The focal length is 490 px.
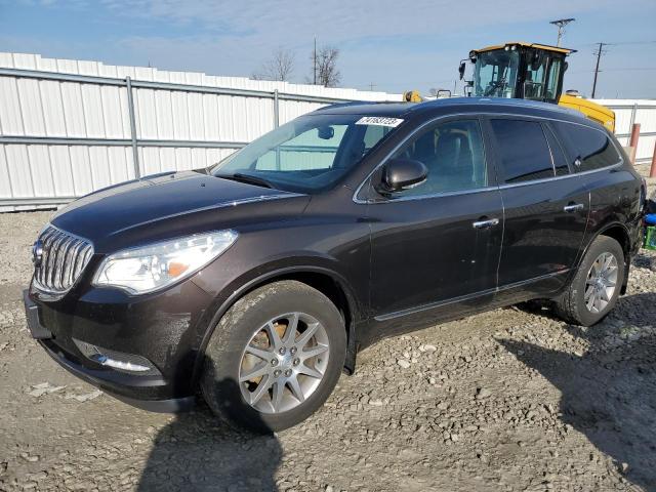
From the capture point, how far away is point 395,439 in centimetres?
276

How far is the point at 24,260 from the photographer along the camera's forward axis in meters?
6.14

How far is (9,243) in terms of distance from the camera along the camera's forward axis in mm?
7066

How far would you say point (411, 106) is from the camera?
3.46m

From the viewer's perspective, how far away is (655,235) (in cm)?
658

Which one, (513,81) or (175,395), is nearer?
(175,395)

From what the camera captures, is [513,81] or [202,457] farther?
[513,81]

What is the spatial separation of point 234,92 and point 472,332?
29.7ft

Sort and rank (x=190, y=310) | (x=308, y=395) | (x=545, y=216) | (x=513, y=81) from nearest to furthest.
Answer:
(x=190, y=310)
(x=308, y=395)
(x=545, y=216)
(x=513, y=81)

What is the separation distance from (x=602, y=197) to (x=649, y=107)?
758 inches

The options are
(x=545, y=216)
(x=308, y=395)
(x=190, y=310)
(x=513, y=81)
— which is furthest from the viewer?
(x=513, y=81)

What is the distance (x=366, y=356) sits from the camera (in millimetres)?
3746

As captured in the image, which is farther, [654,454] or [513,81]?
[513,81]

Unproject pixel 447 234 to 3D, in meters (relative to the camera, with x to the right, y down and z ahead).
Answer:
(0.78, -0.08, 3.19)

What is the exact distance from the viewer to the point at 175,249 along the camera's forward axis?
2385mm

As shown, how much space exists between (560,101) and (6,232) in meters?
12.2

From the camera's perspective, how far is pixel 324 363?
2836 millimetres

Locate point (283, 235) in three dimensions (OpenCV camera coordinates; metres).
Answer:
(-0.24, -0.06, 2.60)

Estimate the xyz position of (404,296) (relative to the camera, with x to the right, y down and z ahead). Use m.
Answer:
(0.49, 0.32, 3.12)

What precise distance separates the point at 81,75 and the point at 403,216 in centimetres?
887

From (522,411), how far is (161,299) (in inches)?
89.5

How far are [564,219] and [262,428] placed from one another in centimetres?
280

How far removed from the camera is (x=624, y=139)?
1923 centimetres
